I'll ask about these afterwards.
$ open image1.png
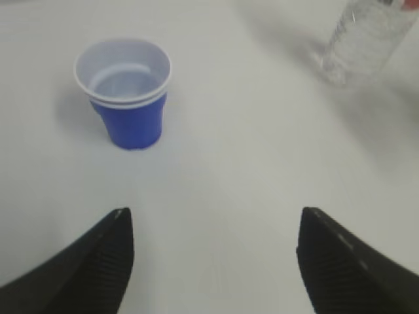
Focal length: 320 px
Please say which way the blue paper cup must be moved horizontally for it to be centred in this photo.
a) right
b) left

a) right

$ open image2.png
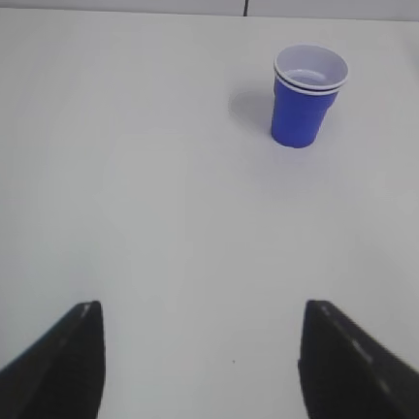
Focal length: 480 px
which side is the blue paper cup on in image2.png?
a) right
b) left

a) right

